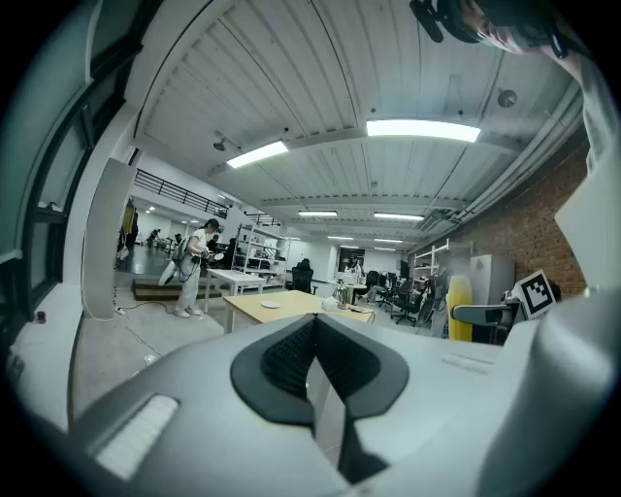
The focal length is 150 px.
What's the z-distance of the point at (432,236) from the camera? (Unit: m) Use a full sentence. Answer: The depth of the point at (432,236) is 4.45m.
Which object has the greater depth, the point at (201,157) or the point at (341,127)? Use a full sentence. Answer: When the point at (201,157) and the point at (341,127) are compared by camera distance, the farther is the point at (201,157).
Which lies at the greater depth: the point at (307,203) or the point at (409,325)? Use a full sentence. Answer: Ranking the point at (307,203) and the point at (409,325) by depth, the farther comes out as the point at (307,203).
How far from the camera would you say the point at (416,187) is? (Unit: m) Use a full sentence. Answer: The estimated depth of the point at (416,187) from the camera is 2.48m.
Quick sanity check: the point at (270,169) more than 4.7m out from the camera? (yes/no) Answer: no
